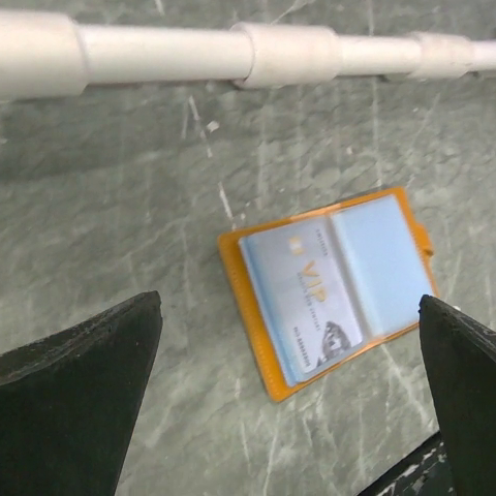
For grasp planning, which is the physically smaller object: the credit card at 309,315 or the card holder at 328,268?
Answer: the credit card
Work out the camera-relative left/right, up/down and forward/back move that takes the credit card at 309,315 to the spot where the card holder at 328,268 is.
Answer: right: 0.012m, up: 0.029m and forward: 0.017m
